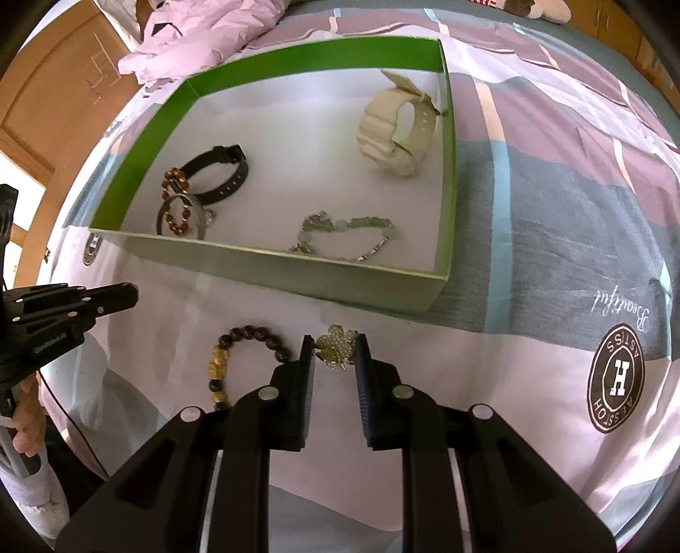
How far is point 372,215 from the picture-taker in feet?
0.567

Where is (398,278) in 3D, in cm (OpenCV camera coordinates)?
(2.1, 0.1, 8.9)

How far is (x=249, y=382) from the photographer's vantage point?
6.13 inches

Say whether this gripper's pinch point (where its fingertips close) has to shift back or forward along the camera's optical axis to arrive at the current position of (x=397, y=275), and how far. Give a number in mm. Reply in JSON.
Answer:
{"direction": "back", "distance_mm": 43}

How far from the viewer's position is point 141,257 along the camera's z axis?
21.5 centimetres

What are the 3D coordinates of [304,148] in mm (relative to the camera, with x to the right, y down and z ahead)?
(-27, -112, 207)

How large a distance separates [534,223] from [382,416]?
0.168 meters

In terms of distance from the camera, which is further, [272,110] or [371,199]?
[272,110]

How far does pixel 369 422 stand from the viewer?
0.068 metres

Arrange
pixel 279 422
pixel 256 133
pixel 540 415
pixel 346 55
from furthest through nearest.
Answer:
pixel 256 133 > pixel 346 55 > pixel 540 415 > pixel 279 422

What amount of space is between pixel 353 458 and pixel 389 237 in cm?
13.9

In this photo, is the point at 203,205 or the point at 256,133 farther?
the point at 256,133

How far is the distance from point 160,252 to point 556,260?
0.906ft

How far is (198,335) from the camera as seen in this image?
0.174m

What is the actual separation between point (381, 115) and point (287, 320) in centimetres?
13.8

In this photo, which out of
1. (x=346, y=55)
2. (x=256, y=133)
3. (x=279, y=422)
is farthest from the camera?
(x=256, y=133)

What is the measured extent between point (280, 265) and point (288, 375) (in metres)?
0.046

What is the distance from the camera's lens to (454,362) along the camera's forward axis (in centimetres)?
13.3

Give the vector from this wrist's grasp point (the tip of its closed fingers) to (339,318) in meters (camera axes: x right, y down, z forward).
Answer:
(0.001, -0.012, 0.027)

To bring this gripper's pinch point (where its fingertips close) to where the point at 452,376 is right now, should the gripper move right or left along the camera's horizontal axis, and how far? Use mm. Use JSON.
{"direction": "right", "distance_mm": 65}

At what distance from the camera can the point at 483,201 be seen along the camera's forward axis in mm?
158

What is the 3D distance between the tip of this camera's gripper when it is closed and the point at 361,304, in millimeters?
32

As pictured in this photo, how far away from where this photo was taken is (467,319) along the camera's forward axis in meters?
0.139

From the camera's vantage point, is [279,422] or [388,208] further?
[388,208]

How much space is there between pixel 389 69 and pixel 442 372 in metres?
0.241

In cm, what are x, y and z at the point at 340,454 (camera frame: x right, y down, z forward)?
(0.2, 10.5, 13.0)

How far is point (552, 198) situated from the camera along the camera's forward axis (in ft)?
0.477
